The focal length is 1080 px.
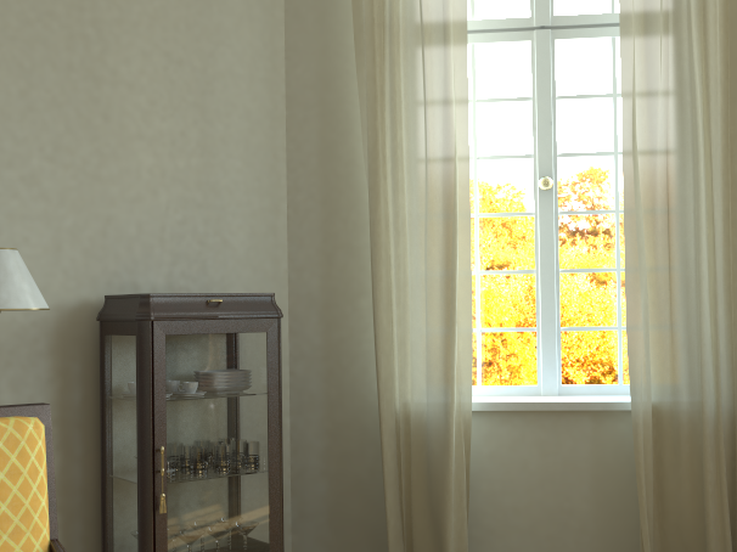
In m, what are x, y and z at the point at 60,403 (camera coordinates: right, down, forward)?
(-1.30, 0.54, 4.59)

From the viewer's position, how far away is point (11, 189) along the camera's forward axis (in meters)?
4.50

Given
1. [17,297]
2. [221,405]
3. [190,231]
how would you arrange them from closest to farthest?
[17,297] → [221,405] → [190,231]

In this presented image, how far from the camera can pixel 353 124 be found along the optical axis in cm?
523

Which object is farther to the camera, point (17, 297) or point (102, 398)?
point (102, 398)

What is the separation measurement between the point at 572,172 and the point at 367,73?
116 centimetres

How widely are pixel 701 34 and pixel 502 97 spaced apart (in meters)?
1.04

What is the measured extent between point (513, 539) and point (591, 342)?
1.04 meters

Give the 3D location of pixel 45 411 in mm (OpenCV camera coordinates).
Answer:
(-791, 333, 2675)

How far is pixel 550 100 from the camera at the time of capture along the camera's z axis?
536 cm

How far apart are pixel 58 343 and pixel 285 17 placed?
6.31 ft

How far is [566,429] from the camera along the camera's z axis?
198 inches

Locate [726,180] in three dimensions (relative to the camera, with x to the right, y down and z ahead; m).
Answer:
(1.61, -0.43, 4.81)

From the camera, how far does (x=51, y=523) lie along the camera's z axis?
8.64 ft

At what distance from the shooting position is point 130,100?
482 cm

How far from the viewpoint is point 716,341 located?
4.72m

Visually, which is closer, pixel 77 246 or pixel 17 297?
pixel 17 297

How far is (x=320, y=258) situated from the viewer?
206 inches

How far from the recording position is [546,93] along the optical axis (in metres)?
5.36

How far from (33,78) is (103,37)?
14.9 inches

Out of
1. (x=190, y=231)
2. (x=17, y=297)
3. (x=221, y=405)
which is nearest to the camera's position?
(x=17, y=297)

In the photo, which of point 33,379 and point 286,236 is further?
point 286,236

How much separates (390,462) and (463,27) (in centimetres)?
203
